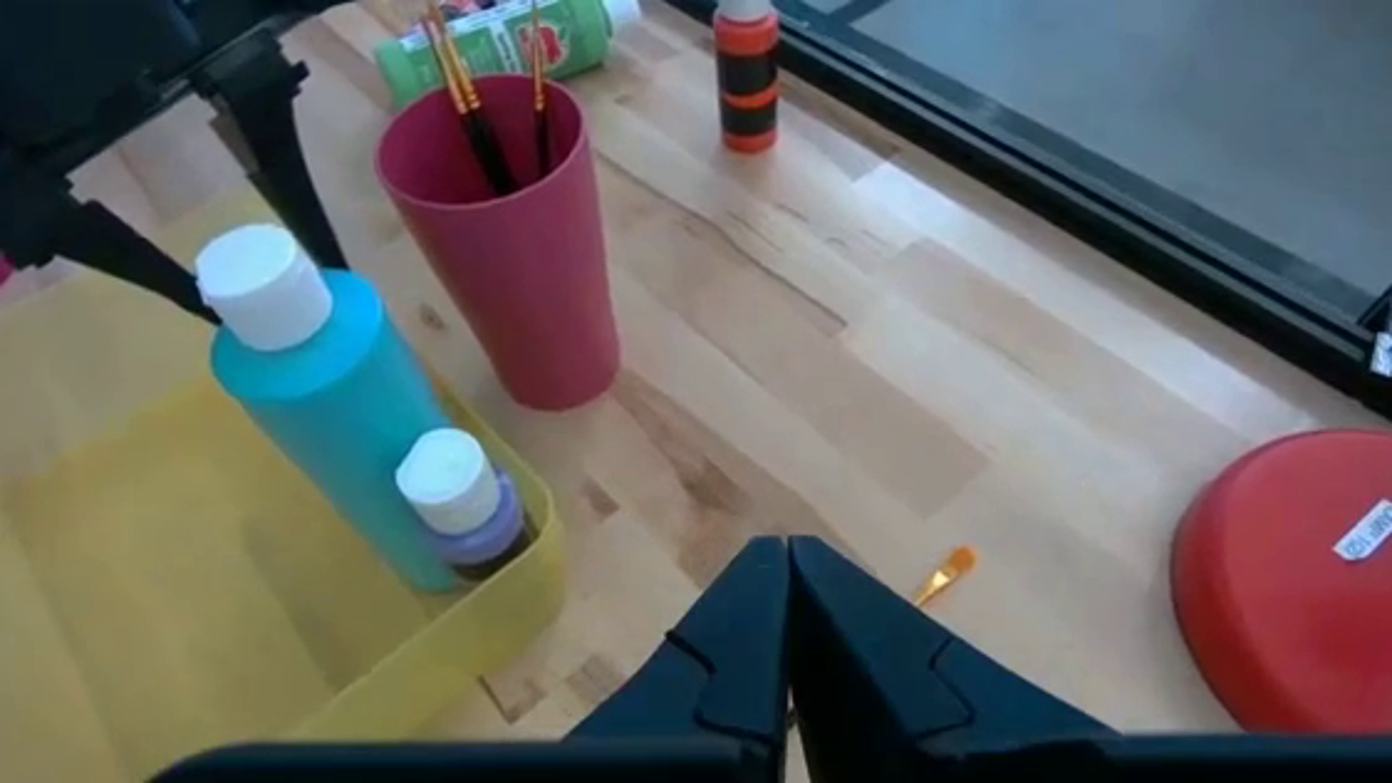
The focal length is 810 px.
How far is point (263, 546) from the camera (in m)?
0.346
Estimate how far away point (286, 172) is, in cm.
26.9
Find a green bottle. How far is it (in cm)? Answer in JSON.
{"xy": [407, 58], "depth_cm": 46.3}
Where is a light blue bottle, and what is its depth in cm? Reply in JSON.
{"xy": [313, 360], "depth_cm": 21.8}
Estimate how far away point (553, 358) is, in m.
0.344
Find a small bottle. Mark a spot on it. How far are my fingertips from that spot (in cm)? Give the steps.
Where the fingertips would meet: at (801, 576), depth ≈ 10.9 cm
Small bottle: at (461, 494), depth ≈ 24.0 cm
Forward = object depth − fingertip depth = 24.0 − 10.9 = 13.1 cm
Right of the fingertips ≈ -8.8 cm
Down from the fingertips ≈ -0.2 cm
Straight-line distance = √(forward² + right² + down²) = √(13.1² + (-8.8)² + (-0.2)²) = 15.8 cm
